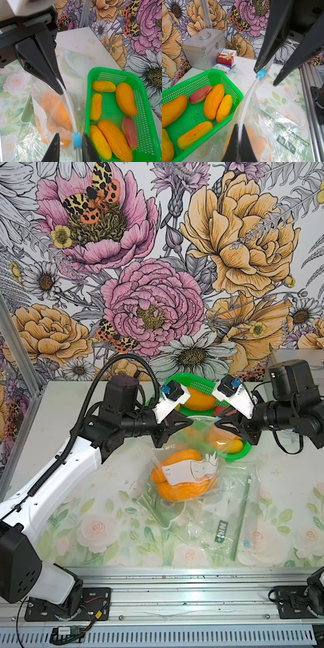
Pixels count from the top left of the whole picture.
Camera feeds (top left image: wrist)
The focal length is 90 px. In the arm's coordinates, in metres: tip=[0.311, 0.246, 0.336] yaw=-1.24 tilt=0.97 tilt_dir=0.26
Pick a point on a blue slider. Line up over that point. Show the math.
Blue slider: pixel (76, 140)
Where the gripper would land: (71, 136)
Gap right in the picture ≈ 0.005 m
Gap up in the picture ≈ -0.004 m
Picture right, in the arm's axes = (cos(yaw), sin(yaw)) = (cos(-1.24), sin(-1.24)) = (0.325, -0.946)
Picture up, in the arm's axes = (-sin(yaw), cos(yaw)) = (0.946, 0.325)
Move = gap right × picture right + gap up × picture up = 0.005 × (0.325, -0.946) + (-0.004) × (0.946, 0.325) = (-0.002, -0.006) m
Target = tip + move = (0.311, 0.246) + (-0.002, -0.006) = (0.309, 0.240) m
Distance to move = √((-0.002)² + (-0.006)²) = 0.006 m
Lined up before moving (within 0.02 m)? 0.006 < 0.02, so yes
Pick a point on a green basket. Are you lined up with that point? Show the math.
Green basket: pixel (111, 105)
Where the gripper would land: (71, 136)
Gap right in the picture ≈ 0.233 m
Gap up in the picture ≈ 0.134 m
Picture right, in the arm's axes = (cos(yaw), sin(yaw)) = (cos(-1.24), sin(-1.24)) = (0.325, -0.946)
Picture up, in the arm's axes = (-sin(yaw), cos(yaw)) = (0.946, 0.325)
Move = gap right × picture right + gap up × picture up = 0.233 × (0.325, -0.946) + 0.134 × (0.946, 0.325) = (0.202, -0.177) m
Target = tip + move = (0.311, 0.246) + (0.202, -0.177) = (0.513, 0.069) m
Distance to move = √(0.202² + (-0.177)²) = 0.269 m
Lined up (within 0.02 m)? 0.269 ≥ 0.02, so no
